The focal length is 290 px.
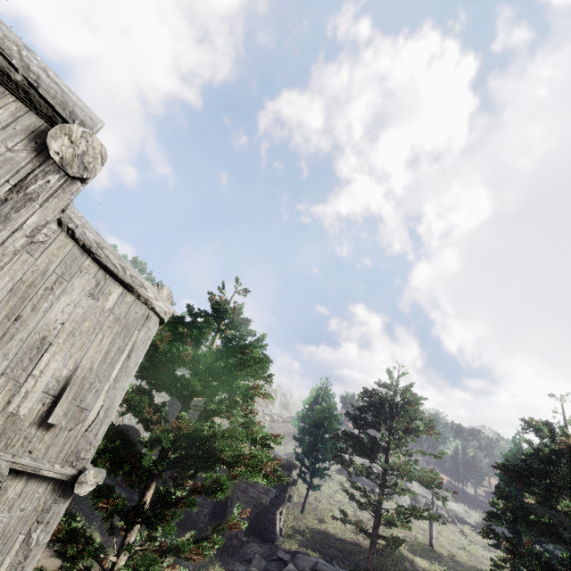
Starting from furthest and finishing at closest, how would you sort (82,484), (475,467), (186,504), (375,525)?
(475,467), (375,525), (186,504), (82,484)

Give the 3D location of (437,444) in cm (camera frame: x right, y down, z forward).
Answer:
(3706, 3880, 6956)

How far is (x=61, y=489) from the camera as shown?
3789 mm

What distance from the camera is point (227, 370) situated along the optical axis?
7.95 m

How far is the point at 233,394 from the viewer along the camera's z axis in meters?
7.61

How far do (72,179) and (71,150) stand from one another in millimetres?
232

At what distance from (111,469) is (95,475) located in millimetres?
1938

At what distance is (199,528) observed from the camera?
1611 cm

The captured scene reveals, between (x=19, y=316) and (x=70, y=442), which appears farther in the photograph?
(x=70, y=442)

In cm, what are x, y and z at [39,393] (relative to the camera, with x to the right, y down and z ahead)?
(-320, 140, 372)

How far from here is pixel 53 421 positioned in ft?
12.3

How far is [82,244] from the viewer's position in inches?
173

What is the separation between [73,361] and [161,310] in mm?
1467

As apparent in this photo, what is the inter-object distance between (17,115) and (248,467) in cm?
689

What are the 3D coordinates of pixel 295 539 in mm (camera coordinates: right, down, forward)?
(630, 15586, 17531)

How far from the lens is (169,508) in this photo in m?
5.63

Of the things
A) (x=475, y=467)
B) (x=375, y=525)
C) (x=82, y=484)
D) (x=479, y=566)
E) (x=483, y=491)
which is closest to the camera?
(x=82, y=484)

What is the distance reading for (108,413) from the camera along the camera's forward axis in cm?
431

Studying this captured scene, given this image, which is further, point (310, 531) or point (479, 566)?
point (479, 566)

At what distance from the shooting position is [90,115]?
251 centimetres

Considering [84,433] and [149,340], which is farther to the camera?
[149,340]

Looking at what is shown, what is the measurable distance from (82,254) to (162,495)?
16.1ft

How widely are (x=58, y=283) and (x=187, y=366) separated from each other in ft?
11.1
